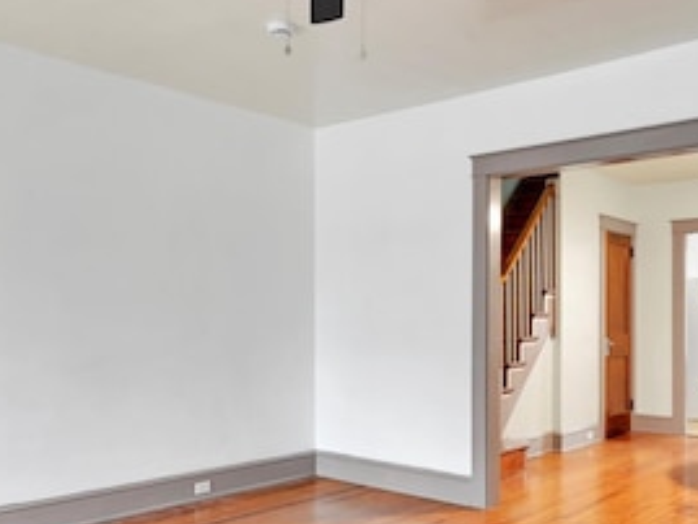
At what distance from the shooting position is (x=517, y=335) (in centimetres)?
686

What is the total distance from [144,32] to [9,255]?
1533 millimetres

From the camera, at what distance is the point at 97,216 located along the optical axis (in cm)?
479

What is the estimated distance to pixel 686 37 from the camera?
14.0 feet

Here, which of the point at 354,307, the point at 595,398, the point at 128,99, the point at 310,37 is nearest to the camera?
the point at 310,37

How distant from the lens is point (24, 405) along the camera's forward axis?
171 inches

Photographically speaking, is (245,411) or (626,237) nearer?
(245,411)

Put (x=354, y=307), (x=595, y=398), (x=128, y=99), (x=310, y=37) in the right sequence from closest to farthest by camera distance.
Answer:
(x=310, y=37) → (x=128, y=99) → (x=354, y=307) → (x=595, y=398)

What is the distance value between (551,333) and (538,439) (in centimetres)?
104

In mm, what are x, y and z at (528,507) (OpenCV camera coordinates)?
(1274, 1770, 5107)

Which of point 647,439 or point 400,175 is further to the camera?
point 647,439

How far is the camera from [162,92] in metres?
5.23

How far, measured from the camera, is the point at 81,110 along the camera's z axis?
187 inches

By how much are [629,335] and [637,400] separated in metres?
0.76

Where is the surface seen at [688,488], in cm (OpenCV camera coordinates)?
(267, 180, 564)

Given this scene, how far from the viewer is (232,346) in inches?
219

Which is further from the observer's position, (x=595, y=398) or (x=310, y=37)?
(x=595, y=398)

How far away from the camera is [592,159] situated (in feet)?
15.6

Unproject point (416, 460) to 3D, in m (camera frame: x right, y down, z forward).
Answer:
(0.51, 1.53, 5.45)

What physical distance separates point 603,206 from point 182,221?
15.7ft

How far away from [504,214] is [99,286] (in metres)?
4.60

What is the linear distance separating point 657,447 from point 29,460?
6010 millimetres

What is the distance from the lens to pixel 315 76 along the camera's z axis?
4966mm
